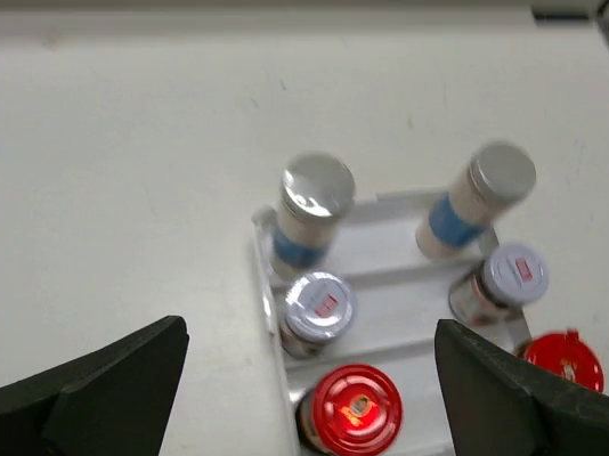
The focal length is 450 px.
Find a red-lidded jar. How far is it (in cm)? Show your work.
Position in the image: (349, 415)
Opposite edges: (319, 382), (385, 449)
Size in pixels = √((385 - 319)² + (449 - 382)²) = 94 px
Real size ≈ 6.2 cm
Distance = focal length · real size / size in pixels = 450 · 6.2 / 94 = 29.7 cm
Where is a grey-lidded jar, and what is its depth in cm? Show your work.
Position in the image: (322, 304)
Opposite edges: (289, 290), (337, 337)
Size in pixels = √((337 - 289)² + (337 - 290)²) = 67 px
Real size ≈ 5.6 cm
Distance = focal length · real size / size in pixels = 450 · 5.6 / 67 = 37.6 cm
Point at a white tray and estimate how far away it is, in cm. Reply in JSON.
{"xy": [399, 287], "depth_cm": 50.2}
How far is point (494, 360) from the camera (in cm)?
10.3
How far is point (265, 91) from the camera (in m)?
0.577
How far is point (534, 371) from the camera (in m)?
0.096
